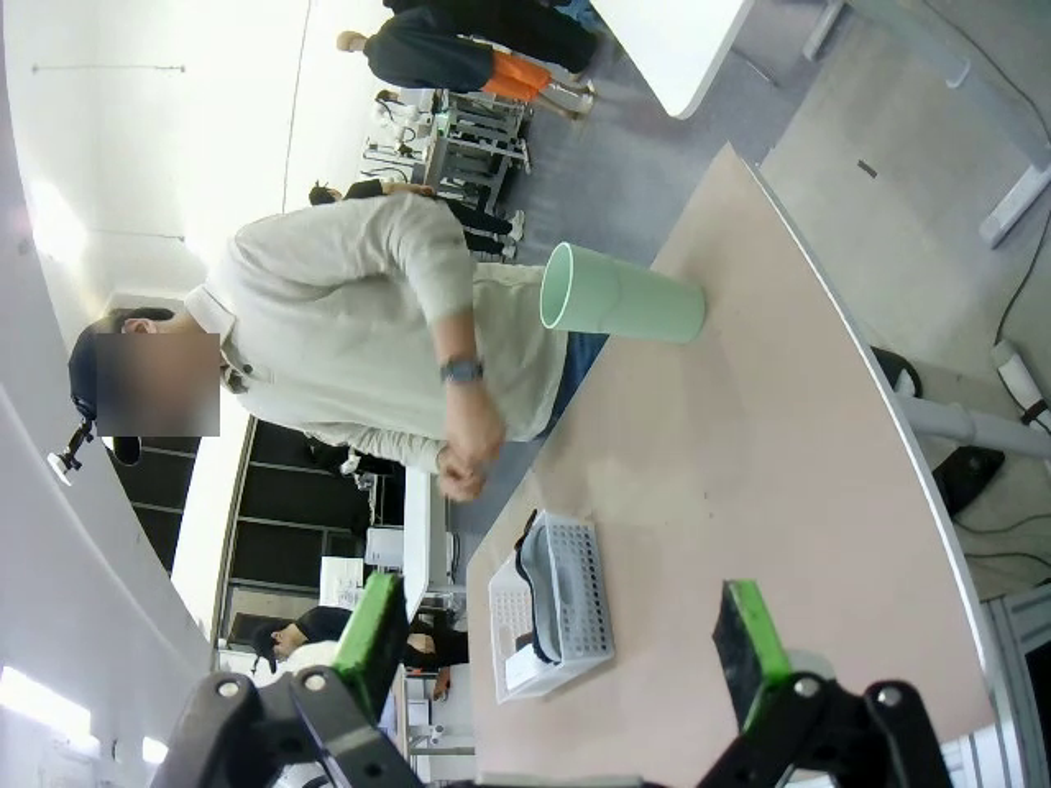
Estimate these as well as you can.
### the pale green cup, width
[m] Reply in plain English.
Side to side, the width of the pale green cup is about 0.072 m.

### Need to know the nearer one: the pale green cup or the white lattice basket. Reply in plain English.
The pale green cup and the white lattice basket differ in depth, and the closer of them is the pale green cup.

### How long is the pale green cup in reality? [m] Reply in plain English.
Measured end to end, the pale green cup is approximately 0.172 m.

